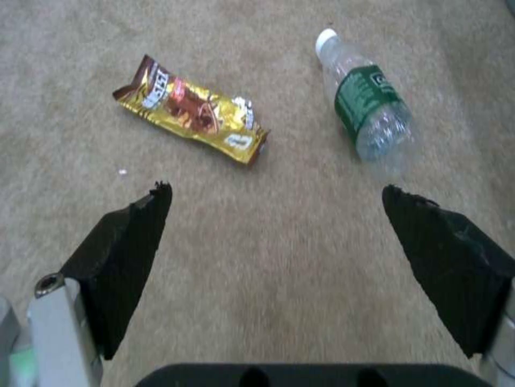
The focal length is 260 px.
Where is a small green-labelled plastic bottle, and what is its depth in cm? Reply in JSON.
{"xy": [370, 101], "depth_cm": 25.5}
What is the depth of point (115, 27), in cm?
43.7
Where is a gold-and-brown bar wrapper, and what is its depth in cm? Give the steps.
Pixel: (193, 109)
Opposite edges: (180, 136), (202, 87)
Size in the image = sqrt((202 - 180)^2 + (136 - 87)^2) = 54 px
Real size ≈ 7.0 cm
Distance = focal length * real size / size in the image = 260 * 7.0 / 54 = 33.7 cm
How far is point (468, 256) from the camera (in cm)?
7.9
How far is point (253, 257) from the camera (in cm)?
25.5
